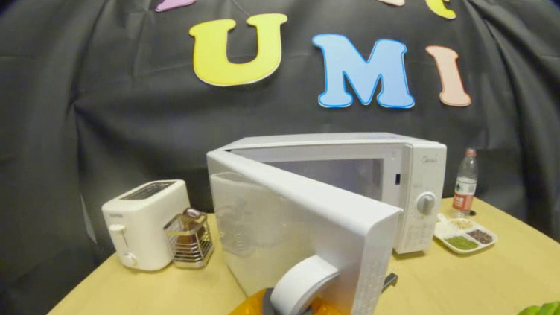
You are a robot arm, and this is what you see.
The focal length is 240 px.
Tell me the distance from the viewpoint to pixel 327,205. In mm, please.
around 124 millimeters
Which object lies further away from the lens, the toaster located at 142,223 or pixel 337,7?
pixel 337,7
Using depth, how far is pixel 132,241 from the toaster located at 142,223, in mm?
around 57 millimeters
Does the camera see pixel 463,296 at a greater distance than pixel 132,241? True or false?
false
